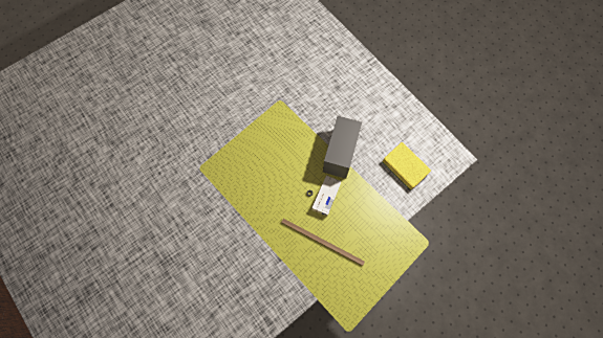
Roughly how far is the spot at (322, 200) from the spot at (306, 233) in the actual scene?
96 millimeters.

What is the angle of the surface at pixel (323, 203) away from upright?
74 degrees.

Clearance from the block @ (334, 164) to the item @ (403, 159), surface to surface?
84 millimeters.

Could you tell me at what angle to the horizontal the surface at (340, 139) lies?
0 degrees.

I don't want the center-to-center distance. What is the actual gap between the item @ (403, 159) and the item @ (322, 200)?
129 millimeters.

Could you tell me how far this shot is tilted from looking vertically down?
17 degrees.

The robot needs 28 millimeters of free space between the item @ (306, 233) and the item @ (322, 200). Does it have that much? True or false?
True.

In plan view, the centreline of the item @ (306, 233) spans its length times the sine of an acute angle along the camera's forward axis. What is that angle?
28 degrees.

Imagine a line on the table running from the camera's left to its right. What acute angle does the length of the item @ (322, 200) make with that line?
67 degrees.

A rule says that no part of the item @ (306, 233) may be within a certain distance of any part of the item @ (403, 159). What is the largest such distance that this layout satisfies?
232 millimeters.

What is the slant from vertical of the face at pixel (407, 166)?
90 degrees.

